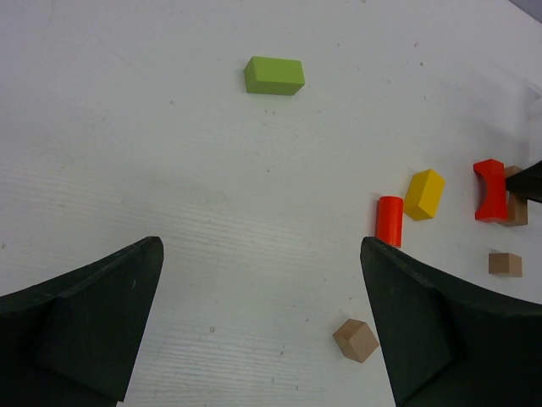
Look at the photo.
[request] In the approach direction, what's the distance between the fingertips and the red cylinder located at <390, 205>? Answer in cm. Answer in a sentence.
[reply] Depth-wise, along the approach, the red cylinder located at <390, 205> lies in front of the fingers by 13.7 centimetres.
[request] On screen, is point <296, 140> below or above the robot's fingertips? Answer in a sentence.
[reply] Point <296, 140> appears above the robot's fingertips in the photo.
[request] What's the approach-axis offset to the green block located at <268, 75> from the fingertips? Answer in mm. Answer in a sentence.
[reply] The remaining forward travel before the fingers are even with the green block located at <268, 75> is 196 millimetres.
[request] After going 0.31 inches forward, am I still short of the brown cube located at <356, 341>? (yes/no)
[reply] yes
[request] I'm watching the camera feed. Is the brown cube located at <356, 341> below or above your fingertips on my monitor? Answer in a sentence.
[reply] In the frame, the brown cube located at <356, 341> is below the fingertips.
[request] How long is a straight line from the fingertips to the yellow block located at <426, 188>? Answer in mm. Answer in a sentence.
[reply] The straight-line distance between the gripper tips and the yellow block located at <426, 188> is 257 millimetres.
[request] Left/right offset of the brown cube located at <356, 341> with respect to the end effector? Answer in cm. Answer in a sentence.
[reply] The sideways correction needed to align the end effector with the brown cube located at <356, 341> is 7.6 centimetres to the right.
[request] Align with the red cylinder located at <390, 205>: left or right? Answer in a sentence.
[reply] With the gripper as reference, the red cylinder located at <390, 205> sits to the right.
